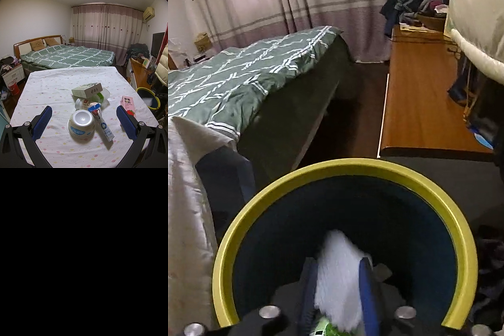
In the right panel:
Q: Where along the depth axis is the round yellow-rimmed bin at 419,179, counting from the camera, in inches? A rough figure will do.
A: Estimated at 9 inches.
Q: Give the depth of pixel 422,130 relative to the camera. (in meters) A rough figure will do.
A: Roughly 0.52 meters from the viewpoint.
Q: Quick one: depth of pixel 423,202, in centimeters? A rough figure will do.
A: 24 centimeters from the camera.
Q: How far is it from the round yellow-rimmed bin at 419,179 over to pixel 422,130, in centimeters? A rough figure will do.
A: Straight line: 31 centimeters.
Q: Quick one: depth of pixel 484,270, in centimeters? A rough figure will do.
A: Pixel 484,270 sits about 52 centimeters away.
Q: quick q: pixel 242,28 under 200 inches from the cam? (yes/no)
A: yes
